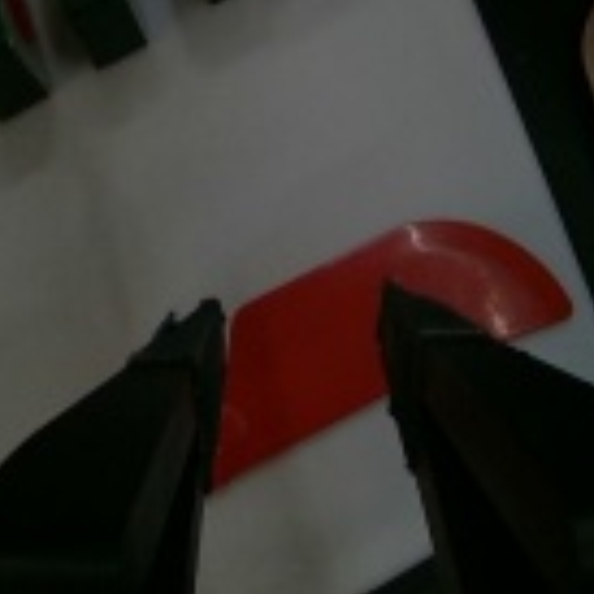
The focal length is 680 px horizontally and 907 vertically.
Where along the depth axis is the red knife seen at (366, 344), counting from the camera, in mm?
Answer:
225 millimeters
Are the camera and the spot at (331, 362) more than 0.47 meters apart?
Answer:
nope
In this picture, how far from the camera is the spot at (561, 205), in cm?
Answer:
23.1 centimeters
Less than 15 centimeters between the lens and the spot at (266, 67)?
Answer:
nope
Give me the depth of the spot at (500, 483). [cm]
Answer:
9.3 centimeters
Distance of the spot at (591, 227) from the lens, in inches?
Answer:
9.0 inches
